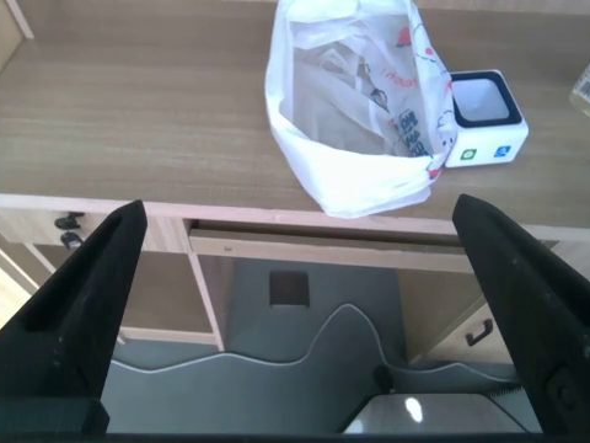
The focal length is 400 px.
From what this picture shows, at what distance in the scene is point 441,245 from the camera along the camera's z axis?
549mm

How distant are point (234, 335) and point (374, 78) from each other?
0.71m

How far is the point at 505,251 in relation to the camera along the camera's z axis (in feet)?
0.35

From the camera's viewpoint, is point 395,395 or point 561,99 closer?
point 561,99

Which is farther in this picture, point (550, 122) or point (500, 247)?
point (550, 122)

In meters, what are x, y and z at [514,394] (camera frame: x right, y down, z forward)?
(0.515, 0.408, 0.995)

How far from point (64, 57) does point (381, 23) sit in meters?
0.45

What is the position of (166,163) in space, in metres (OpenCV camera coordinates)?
(-0.152, -0.069, 0.473)

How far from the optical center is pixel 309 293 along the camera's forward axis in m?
1.09

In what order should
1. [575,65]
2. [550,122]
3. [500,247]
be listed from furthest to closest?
1. [575,65]
2. [550,122]
3. [500,247]

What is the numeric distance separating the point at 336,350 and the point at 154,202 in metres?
0.71

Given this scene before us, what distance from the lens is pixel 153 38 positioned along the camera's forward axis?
0.62 m

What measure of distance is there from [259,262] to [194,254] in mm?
584

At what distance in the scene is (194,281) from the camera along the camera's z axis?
96.9 cm

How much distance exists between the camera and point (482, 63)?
2.091ft

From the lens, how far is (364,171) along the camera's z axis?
382 millimetres

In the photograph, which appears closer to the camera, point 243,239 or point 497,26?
point 243,239

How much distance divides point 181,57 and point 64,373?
600 mm

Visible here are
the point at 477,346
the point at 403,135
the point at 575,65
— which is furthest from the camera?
the point at 477,346

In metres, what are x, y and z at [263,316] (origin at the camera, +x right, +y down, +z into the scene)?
(-0.082, 0.247, 1.045)

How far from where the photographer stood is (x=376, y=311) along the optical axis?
1.07 meters

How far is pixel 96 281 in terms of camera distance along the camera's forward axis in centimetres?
8.9

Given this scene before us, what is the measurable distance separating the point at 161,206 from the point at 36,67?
33.1 cm
